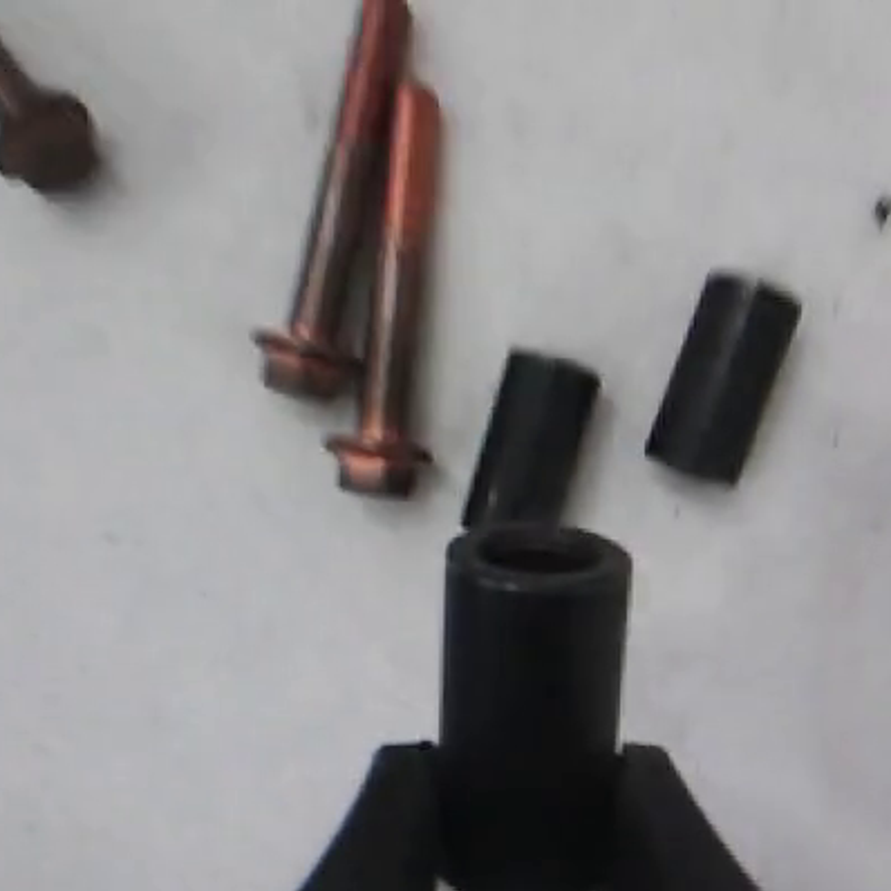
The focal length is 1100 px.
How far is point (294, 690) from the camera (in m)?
0.219
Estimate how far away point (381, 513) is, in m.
0.216
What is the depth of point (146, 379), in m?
0.218
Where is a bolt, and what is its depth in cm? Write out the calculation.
Position in the image: (310, 363)
Edges: (301, 396), (354, 46)
Span in the image = sqrt((354 - 301)^2 + (396 - 46)^2) = 354 px
Real span ≈ 6.5 cm
Distance from the camera = focal length * real span / span in the image = 1100 * 6.5 / 354 = 20.2 cm
